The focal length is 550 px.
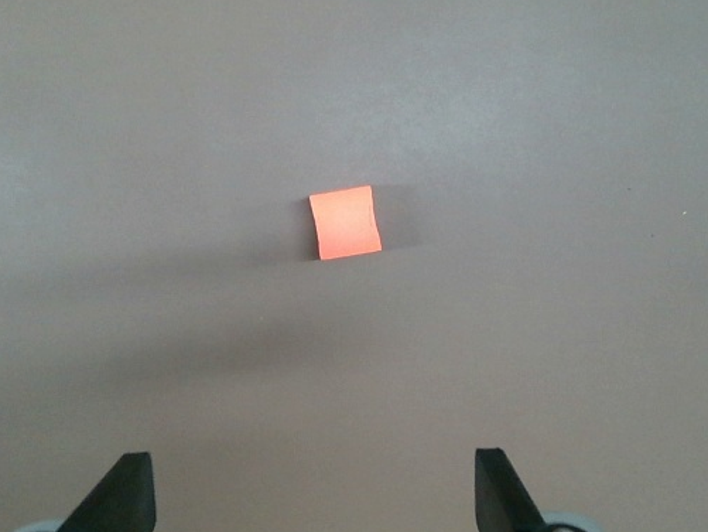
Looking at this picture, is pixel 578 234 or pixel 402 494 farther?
pixel 402 494

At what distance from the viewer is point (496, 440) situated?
2.019 feet

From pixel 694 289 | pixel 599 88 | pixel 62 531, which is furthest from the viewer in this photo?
pixel 694 289

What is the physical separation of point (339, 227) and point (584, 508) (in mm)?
432

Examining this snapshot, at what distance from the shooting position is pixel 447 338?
1.953 feet

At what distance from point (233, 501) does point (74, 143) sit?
1.405 ft

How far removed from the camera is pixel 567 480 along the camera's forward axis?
62.4cm

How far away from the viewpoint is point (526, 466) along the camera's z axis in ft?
2.036

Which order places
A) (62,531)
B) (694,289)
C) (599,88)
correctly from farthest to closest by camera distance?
(694,289)
(599,88)
(62,531)

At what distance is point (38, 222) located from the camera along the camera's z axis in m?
0.571

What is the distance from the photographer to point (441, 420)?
611 millimetres

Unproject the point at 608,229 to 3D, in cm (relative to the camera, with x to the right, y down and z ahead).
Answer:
(26.9, -3.8, 57.7)

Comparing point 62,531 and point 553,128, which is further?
point 553,128

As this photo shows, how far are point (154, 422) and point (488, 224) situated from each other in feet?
1.394

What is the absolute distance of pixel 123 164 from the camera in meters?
0.561

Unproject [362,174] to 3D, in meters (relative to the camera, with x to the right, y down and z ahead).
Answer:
(0.009, -0.094, 0.565)

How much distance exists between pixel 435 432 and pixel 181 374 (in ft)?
0.947

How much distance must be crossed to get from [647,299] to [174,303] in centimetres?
51.0

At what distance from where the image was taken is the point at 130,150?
559 mm

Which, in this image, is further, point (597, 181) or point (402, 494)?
point (402, 494)

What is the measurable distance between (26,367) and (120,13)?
39.0 cm

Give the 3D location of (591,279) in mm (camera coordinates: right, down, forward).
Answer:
(254, 14, 585)

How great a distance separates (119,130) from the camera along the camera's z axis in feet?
1.823
